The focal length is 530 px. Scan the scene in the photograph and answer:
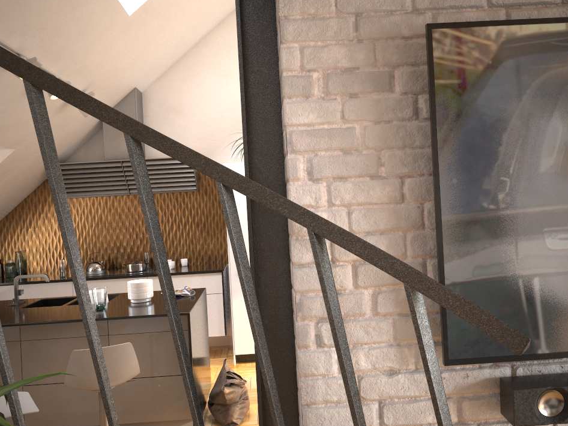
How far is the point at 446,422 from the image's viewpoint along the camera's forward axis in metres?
1.18

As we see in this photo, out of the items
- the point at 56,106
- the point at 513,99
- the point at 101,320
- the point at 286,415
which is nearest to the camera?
the point at 513,99

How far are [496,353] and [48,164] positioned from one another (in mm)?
1174

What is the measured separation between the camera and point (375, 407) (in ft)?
4.54

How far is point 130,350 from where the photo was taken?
2939mm

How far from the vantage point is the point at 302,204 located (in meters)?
1.37

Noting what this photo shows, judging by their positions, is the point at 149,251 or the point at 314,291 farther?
the point at 149,251

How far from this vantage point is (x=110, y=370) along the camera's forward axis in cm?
288

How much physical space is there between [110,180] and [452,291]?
5257 millimetres

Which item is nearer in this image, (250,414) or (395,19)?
(395,19)

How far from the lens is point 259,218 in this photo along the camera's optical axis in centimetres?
152

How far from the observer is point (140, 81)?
18.6 feet

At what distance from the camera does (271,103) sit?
1518 millimetres

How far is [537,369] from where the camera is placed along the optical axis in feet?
4.59

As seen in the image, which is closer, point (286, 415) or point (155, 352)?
point (286, 415)

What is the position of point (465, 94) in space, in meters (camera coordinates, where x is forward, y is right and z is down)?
(1.29, 0.44, -0.29)

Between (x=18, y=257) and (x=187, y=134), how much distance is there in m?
2.31

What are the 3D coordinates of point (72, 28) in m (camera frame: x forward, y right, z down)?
(3.78, -1.52, -1.33)

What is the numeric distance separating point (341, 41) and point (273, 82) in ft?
0.81

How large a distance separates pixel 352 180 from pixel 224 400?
2.92 m

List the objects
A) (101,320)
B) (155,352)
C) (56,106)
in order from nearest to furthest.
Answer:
(101,320) < (155,352) < (56,106)

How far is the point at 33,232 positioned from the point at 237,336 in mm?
2654

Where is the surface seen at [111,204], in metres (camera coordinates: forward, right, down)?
(6.01, -1.96, -0.10)
